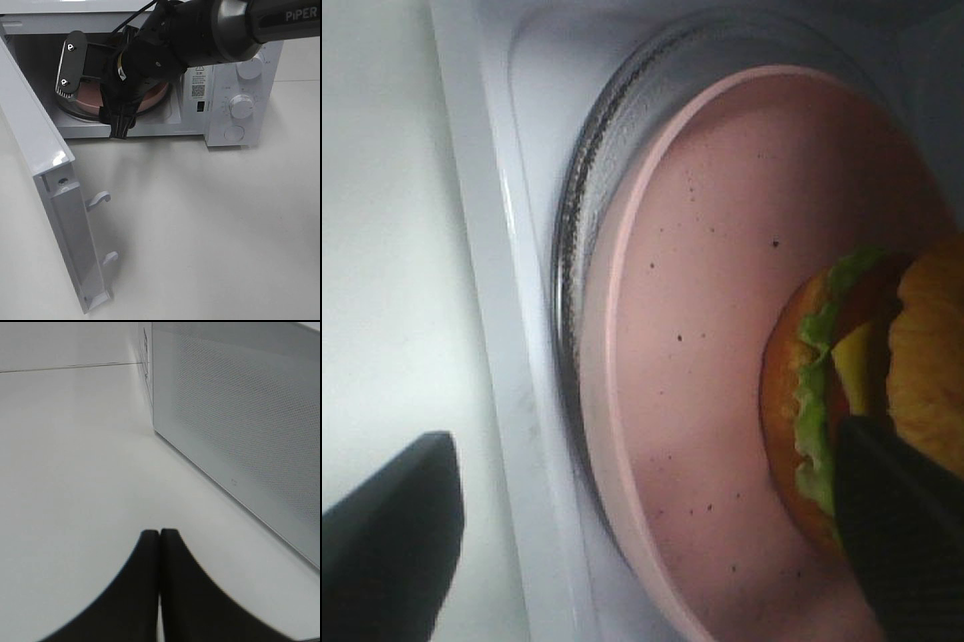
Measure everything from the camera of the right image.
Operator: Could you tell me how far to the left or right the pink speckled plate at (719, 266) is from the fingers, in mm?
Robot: 31 right
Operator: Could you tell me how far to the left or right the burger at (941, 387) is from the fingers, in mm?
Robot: 86 right
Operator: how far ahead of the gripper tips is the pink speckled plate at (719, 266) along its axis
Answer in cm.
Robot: 12.1
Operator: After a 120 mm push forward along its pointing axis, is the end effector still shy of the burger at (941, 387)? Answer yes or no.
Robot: no
